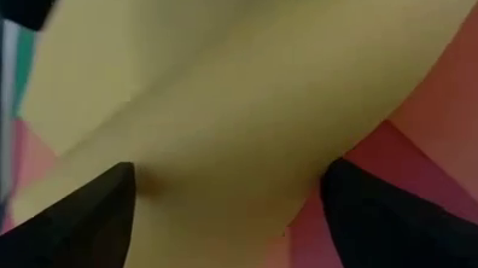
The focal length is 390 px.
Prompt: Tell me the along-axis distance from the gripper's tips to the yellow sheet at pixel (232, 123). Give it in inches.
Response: 0.8

